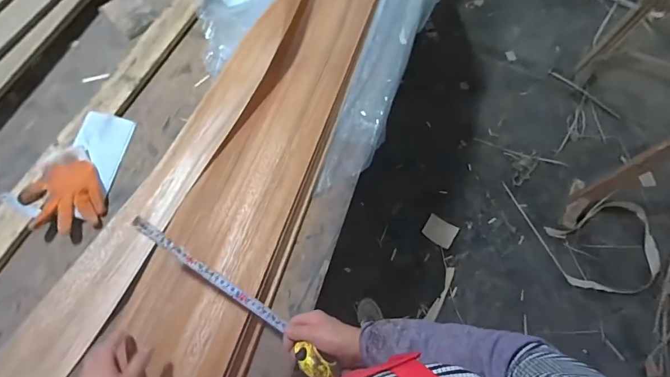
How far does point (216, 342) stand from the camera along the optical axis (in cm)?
58.9

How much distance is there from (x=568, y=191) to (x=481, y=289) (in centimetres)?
71.3

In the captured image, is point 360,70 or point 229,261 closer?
point 229,261

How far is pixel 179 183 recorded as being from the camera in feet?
2.362

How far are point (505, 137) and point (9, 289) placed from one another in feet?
6.796

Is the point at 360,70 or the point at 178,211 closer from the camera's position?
the point at 178,211

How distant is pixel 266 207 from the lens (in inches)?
27.68

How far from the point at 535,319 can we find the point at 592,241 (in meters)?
0.540

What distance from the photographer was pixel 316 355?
0.528m

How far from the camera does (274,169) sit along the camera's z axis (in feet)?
2.425

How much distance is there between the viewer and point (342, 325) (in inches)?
21.54

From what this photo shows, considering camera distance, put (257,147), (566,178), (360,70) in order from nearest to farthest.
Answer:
(257,147) → (360,70) → (566,178)

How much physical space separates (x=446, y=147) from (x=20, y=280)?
1.742 meters

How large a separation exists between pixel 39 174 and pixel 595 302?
80.72 inches

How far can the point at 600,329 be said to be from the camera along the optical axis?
159.3 centimetres

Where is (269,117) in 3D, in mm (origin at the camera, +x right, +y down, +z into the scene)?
(-143, -153, 780)

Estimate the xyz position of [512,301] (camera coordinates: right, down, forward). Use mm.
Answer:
(778, 499, 1602)

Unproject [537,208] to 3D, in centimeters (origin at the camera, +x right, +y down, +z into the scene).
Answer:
(98.2, 10.1, 179.2)

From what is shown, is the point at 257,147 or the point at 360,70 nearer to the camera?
the point at 257,147

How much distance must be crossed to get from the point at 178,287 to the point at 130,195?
0.240 metres

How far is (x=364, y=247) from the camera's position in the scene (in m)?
1.620

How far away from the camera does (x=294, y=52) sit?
2.811 feet

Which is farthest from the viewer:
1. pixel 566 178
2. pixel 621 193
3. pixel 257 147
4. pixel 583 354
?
pixel 566 178
